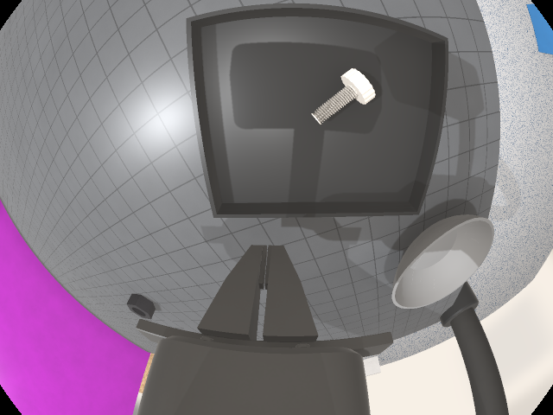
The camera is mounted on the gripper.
If the jaws kept going straight ahead, would they pass within 5 cm of the spot at pixel (405, 204)? Reply YES or NO.
NO

Determine the axial distance between the fingertips and the bolt. Report lengths in cm. Tell me briefly.
Still 1.6 cm.

Distance the end effector must still advance to come level with the nut (cm)? Tell me briefly.
1.5 cm or so.

How far do I need to slide sideways to line up with the tray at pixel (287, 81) (cm)? Tell me briefly.
Something like 1.0 cm to the right.

How far is the spot at pixel (405, 291) from my fingertips (cm)? Answer in a sentence.
I estimate 15.7 cm.

Am I, at my fingertips, closer than 37 cm to the bowl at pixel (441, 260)? Reply YES or NO.
YES

